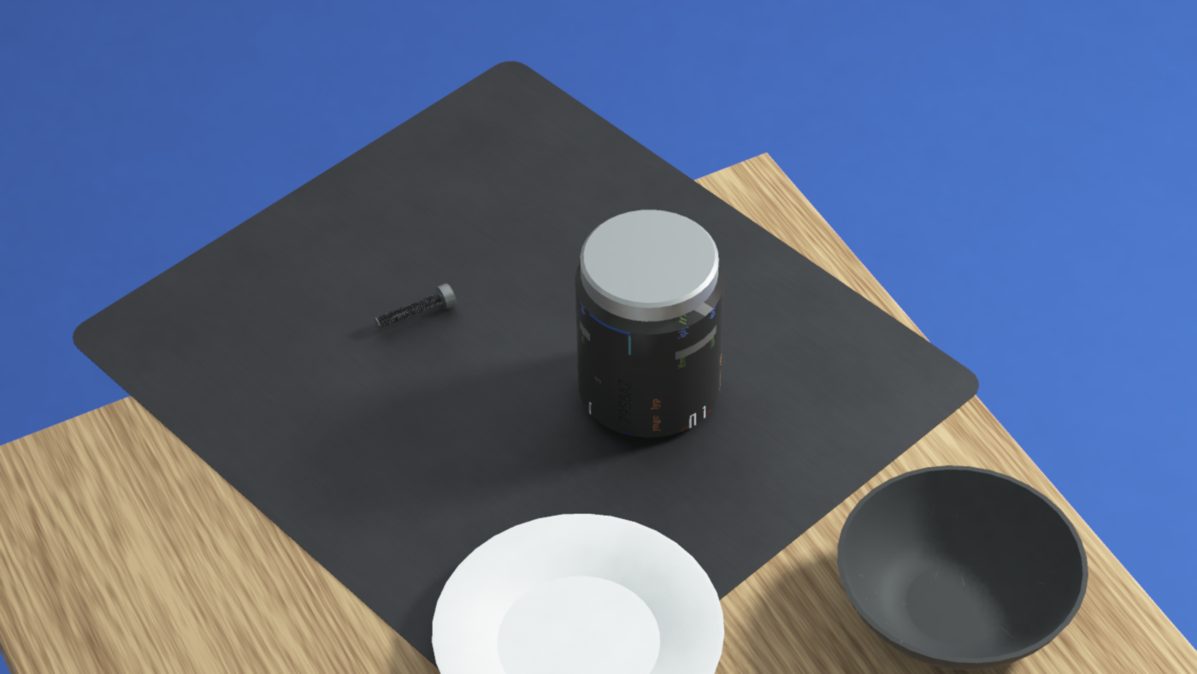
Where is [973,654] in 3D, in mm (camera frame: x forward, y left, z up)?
(1363, -205, -174)

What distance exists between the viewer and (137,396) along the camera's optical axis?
150.8 centimetres

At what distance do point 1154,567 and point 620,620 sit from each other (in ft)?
3.017

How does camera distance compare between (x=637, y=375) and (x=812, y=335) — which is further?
(x=812, y=335)

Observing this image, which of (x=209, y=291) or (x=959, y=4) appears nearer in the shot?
(x=209, y=291)

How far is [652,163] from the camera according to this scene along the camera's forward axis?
1642 millimetres

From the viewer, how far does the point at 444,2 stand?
271.3 centimetres

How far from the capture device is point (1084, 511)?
221.4cm

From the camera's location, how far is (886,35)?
2.665 metres

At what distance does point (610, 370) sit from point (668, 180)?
230 millimetres

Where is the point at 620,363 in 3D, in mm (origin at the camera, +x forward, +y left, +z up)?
(1429, -12, -15)

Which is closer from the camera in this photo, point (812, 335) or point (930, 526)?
point (930, 526)

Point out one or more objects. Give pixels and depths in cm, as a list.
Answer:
- jar [649,323]: 140.7 cm

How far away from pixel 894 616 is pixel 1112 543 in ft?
2.814

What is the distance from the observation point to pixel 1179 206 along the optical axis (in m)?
2.479

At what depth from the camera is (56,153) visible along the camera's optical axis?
255.7 cm

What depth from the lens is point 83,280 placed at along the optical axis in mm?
2431

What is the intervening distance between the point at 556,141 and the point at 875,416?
1.026 feet
